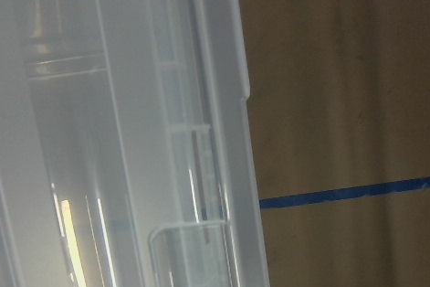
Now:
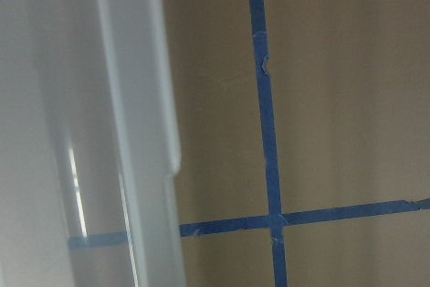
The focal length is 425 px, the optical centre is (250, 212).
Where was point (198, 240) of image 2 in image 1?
[425, 193]
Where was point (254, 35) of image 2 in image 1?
out of view
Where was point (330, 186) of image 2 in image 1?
out of view
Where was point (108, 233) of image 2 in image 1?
[350, 188]
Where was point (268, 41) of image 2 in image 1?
out of view
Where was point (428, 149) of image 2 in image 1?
out of view
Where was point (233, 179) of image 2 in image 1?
out of view
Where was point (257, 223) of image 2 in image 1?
out of view
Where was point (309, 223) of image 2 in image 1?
out of view
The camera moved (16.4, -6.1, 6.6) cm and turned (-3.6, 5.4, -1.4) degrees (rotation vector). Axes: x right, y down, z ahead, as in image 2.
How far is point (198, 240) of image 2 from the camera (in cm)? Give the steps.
Same point in image 1: (425, 193)
Lens distortion: small
With the camera's turn undone = (425, 193) rotated by (3.6, -5.4, 1.4) degrees = (381, 171)
Parallax in x = 381 − 198 = 183 px
Pixels from centre = 381 − 250 = 131 px
Depth = (focal length × move right − pixels from centre × move ahead) ÷ parallax = (425 × 16.4 − 131 × 6.6) ÷ 183 = (6970 − 864.6) ÷ 183 = 6105.4 ÷ 183 = 33.4 cm
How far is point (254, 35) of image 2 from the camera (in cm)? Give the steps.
Same point in image 1: out of view, so can't triangulate
Depth ≈ 30.0 cm
